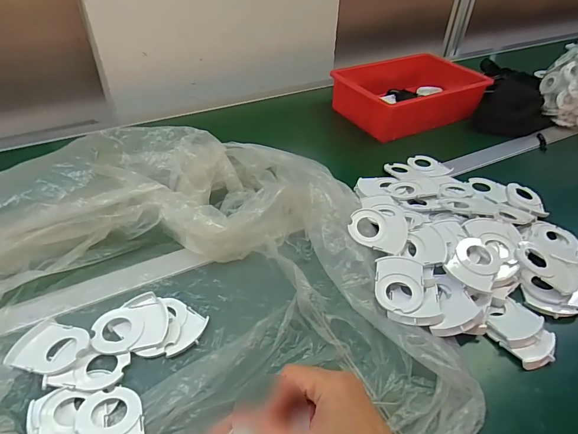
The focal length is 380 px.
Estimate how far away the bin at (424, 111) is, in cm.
82.0
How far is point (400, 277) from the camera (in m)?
0.441
